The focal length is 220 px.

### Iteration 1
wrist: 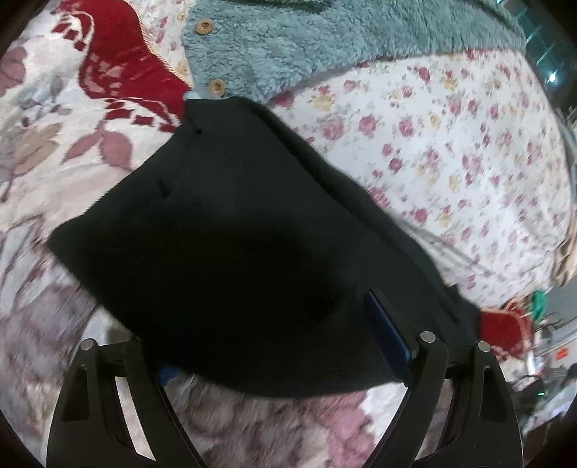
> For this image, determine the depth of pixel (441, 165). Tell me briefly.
27.0 cm, roughly.

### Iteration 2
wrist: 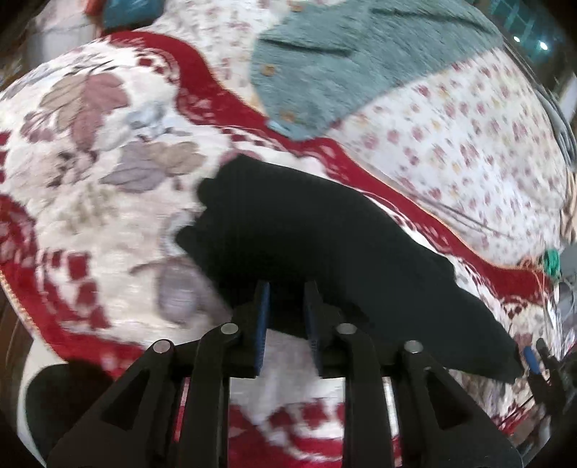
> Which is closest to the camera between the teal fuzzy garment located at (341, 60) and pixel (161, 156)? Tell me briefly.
The closer one is pixel (161, 156).
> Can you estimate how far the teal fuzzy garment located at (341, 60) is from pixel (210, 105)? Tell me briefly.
The distance is about 27.1 cm.
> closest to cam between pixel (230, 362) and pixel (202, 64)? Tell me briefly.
Pixel (230, 362) is closer to the camera.

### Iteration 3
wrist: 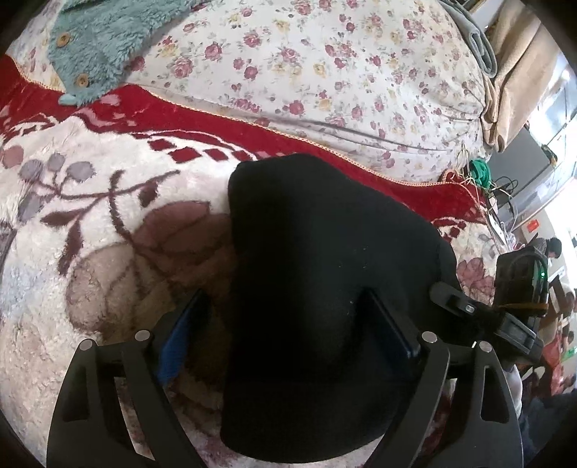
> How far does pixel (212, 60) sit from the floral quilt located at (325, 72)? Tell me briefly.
Somewhere around 18.1 cm.
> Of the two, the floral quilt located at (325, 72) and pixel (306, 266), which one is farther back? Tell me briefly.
The floral quilt located at (325, 72), I'd say.
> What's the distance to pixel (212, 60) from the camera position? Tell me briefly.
Roughly 23.0 cm from the viewpoint.
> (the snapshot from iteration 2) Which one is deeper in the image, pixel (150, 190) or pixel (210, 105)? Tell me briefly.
Pixel (210, 105) is the farther one.
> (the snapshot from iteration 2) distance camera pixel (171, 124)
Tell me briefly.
29.4 cm.
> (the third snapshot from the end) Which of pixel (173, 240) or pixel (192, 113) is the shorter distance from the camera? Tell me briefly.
Pixel (173, 240).
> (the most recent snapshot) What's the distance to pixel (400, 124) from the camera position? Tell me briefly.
Estimated at 38.4 cm.
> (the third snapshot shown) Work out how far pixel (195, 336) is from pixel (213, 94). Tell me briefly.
approx 31.3 cm
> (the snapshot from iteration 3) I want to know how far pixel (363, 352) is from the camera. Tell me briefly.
9.0 cm.
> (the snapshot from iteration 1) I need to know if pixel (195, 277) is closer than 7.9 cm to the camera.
Nope.
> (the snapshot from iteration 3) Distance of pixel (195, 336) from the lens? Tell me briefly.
Maybe 9.4 cm.
